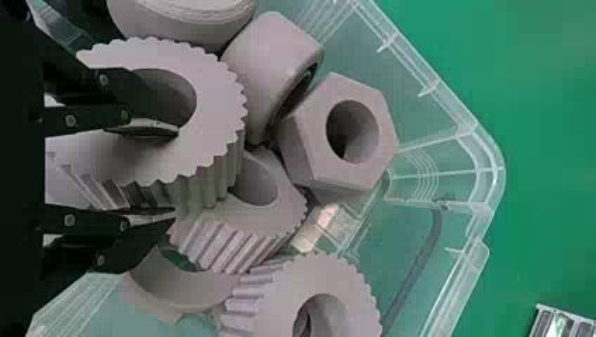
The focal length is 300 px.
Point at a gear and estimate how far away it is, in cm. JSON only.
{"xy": [311, 282], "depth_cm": 20.1}
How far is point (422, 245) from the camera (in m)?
0.259
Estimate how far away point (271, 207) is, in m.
0.224
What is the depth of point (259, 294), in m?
0.183
